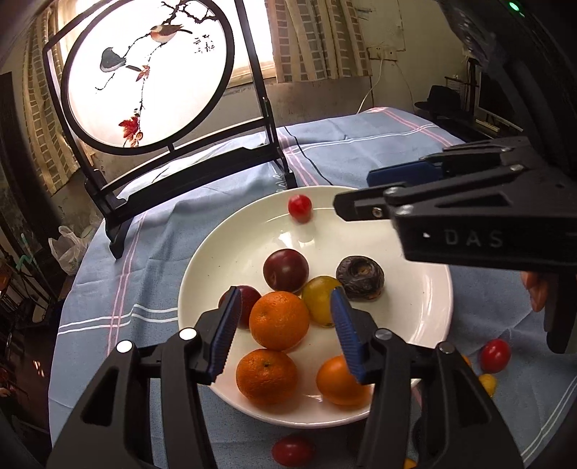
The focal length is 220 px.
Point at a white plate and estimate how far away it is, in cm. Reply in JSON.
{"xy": [415, 303], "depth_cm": 16.8}
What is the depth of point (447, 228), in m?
0.050
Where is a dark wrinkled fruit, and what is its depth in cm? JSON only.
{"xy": [361, 277], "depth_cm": 17.9}
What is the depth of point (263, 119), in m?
0.327
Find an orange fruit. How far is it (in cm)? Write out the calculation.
Position in the image: (279, 316)
Endpoints: (250, 312), (308, 329)
Apparent span = sqrt((308 - 250)^2 + (329 - 312)^2) = 60 px
Actual span: about 4.3 cm
Distance = focal length * actual span / apparent span = 220 * 4.3 / 60 = 15.8 cm
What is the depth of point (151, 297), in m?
0.231
